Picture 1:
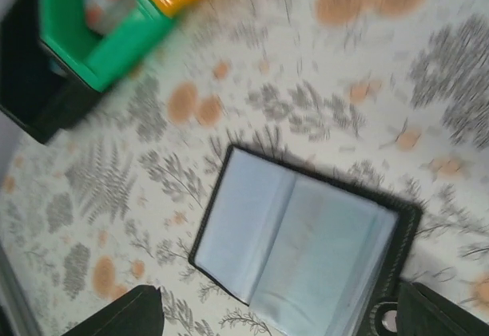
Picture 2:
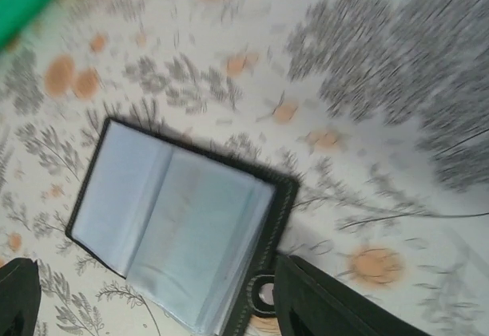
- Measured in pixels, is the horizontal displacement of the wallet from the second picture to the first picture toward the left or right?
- right
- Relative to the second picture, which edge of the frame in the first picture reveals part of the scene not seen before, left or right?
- left
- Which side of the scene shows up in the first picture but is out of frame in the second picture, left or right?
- left
